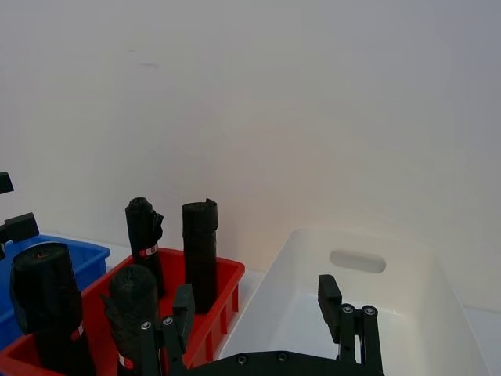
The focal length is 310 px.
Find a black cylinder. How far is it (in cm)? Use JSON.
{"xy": [200, 223], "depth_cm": 40.0}
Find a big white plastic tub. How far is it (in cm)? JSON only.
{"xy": [427, 338], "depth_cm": 38.5}
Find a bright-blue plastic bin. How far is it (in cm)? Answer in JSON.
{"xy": [88, 256], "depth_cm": 49.0}
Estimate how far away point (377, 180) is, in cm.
44.8
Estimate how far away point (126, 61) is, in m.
0.51
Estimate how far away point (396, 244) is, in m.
0.44
